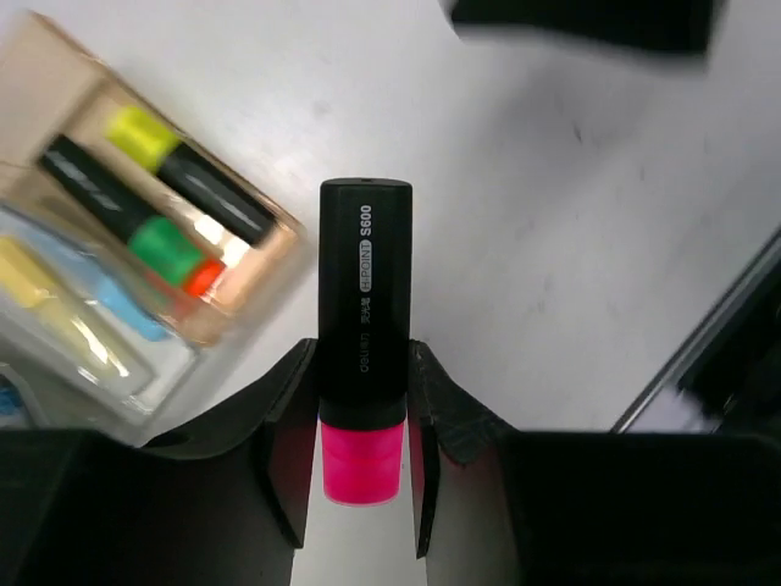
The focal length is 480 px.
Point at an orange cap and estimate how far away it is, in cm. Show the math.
Location: (210, 269)
Edges: (188, 293), (219, 261)
Apparent span = sqrt((219 - 188)^2 + (293 - 261)^2) = 45 px
True span ≈ 2.6 cm
Distance = focal length * true span / apparent span = 480 * 2.6 / 45 = 27.7 cm
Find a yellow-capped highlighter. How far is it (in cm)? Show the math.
Location: (104, 359)
Edges: (50, 333), (81, 302)
Apparent span = sqrt((81 - 50)^2 + (333 - 302)^2) = 44 px
True span ≈ 2.5 cm
Distance = focal length * true span / apparent span = 480 * 2.5 / 44 = 27.3 cm
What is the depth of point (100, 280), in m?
0.277
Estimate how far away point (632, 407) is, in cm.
33.1
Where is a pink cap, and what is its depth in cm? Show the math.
Location: (361, 460)
Edges: (323, 463), (401, 464)
Apparent span = sqrt((401 - 323)^2 + (464 - 463)^2) = 78 px
True span ≈ 2.4 cm
Distance = focal length * true span / apparent span = 480 * 2.4 / 78 = 14.8 cm
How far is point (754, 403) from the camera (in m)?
0.336
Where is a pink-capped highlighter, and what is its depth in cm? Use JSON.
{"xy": [364, 213], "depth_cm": 11.8}
